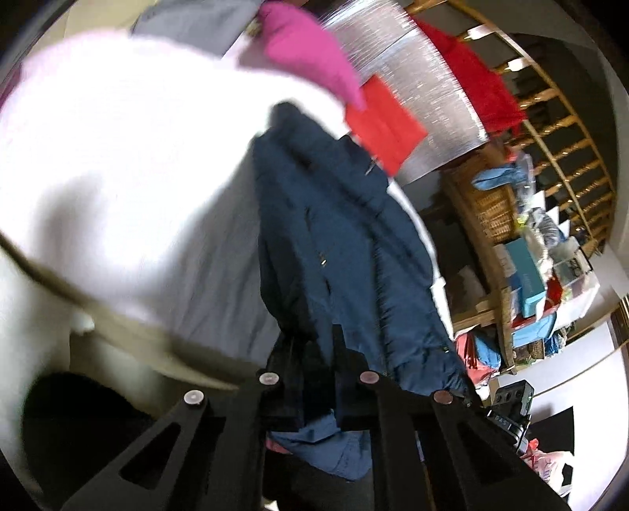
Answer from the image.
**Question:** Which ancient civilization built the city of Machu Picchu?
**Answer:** The Inca

**Question:** Using depth, how far is the flat folded cloth seen at <383, 124> from the fluffy bed cover seen at <117, 165>?
**Answer:** Around 1034 millimetres.

**Question:** what is distance of the fluffy bed cover seen at <117, 165> to the camera
**Answer:** Roughly 137 millimetres.

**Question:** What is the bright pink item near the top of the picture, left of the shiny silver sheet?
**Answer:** A pillow or cushion

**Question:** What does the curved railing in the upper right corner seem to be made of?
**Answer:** It seems to be made of wood.

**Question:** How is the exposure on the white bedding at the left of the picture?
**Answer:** Very bright, overexposed

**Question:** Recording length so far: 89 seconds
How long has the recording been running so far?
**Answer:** The recording has been running for 89 seconds.

